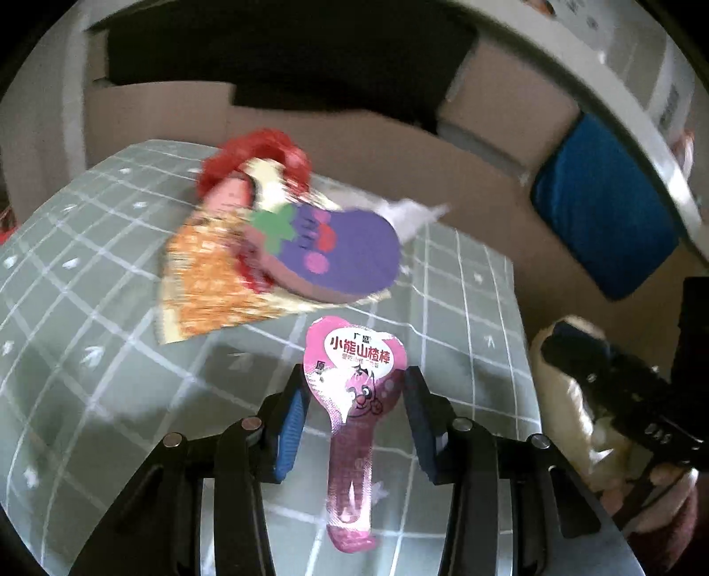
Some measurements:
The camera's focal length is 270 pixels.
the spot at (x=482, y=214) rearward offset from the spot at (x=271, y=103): 0.07 m
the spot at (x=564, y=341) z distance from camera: 0.12 m
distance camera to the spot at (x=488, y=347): 0.23 m
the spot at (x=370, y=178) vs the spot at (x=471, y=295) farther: the spot at (x=370, y=178)
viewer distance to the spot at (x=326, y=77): 0.25 m
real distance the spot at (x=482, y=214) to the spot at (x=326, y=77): 0.28 m
